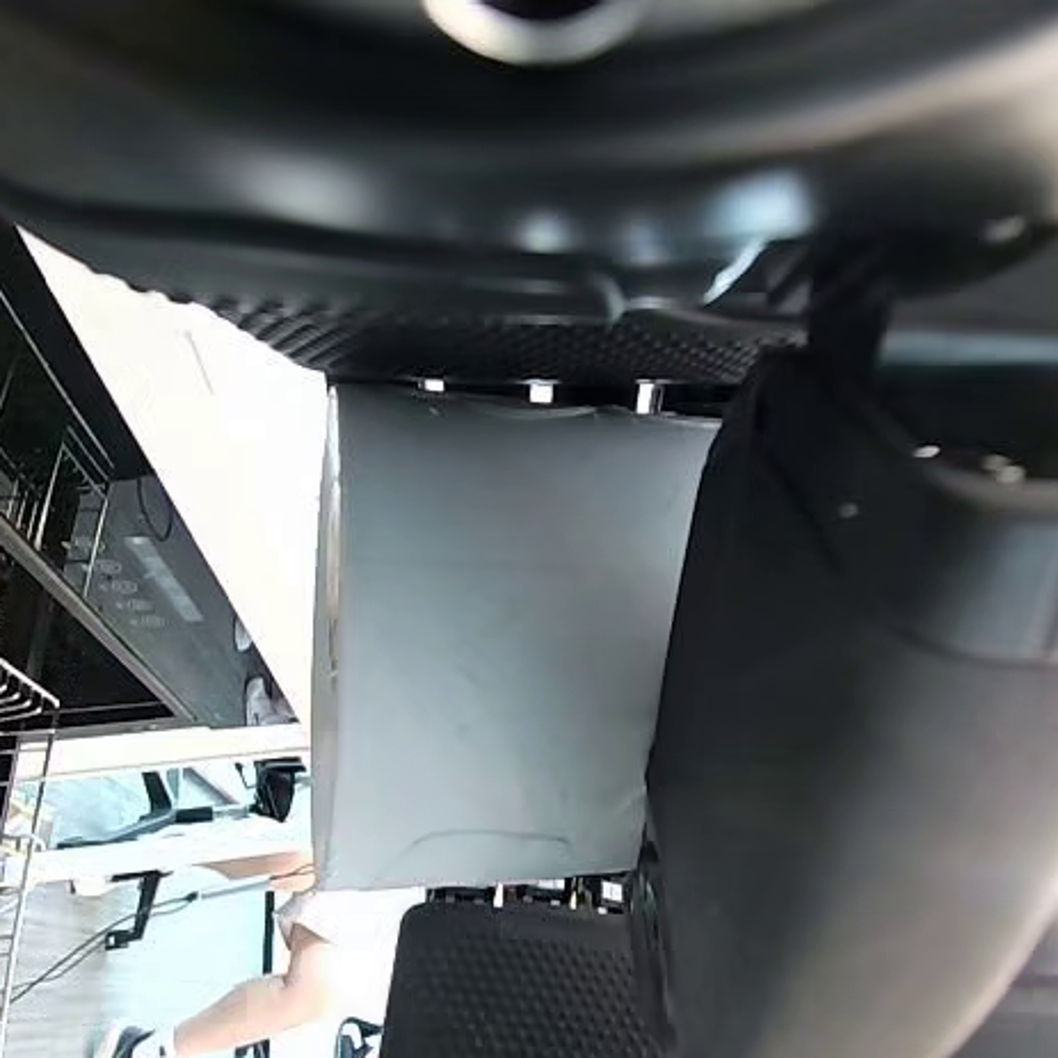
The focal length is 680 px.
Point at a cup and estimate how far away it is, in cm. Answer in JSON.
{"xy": [487, 638], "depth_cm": 8.0}
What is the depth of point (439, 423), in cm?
8.0
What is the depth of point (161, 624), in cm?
49.5
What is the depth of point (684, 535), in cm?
8.3
